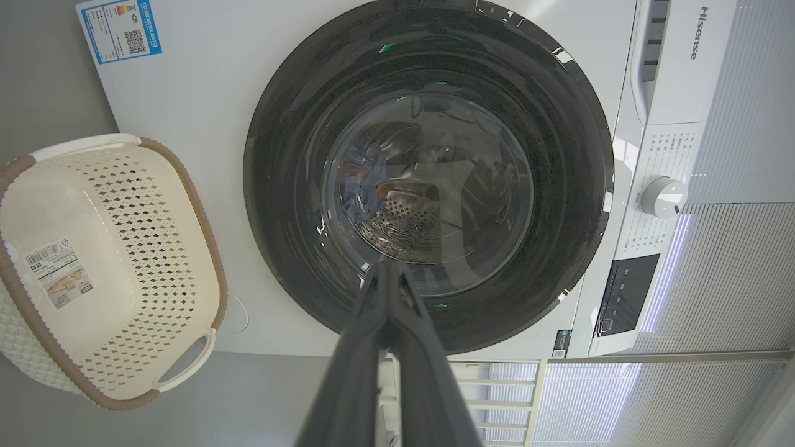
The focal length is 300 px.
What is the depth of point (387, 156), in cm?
39.3
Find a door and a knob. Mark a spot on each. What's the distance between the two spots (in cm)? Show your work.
Door: at (279, 186), depth ≈ 36.8 cm
Knob: at (663, 196), depth ≈ 34.6 cm
Gap in the image plane ≈ 45.7 cm
Depth gap = 36.8 - 34.6 = 2.2 cm
Distance = √(gap in the image plane² + depth gap²) = √(45.7² + 2.2²) = 45.8 cm
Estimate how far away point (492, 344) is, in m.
0.427
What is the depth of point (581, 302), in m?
0.425
